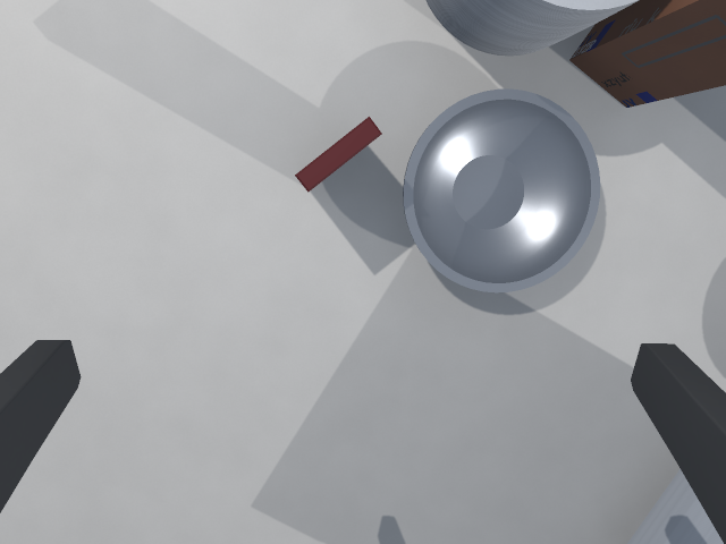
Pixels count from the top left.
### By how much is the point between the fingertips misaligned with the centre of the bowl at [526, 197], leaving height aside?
3.3 inches

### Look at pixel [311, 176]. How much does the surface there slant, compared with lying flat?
0°

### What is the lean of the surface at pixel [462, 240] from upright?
63°

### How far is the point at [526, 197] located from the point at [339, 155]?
4.6 inches

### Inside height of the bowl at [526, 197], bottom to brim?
0.9 inches

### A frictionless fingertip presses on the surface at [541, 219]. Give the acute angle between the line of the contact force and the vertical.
29°

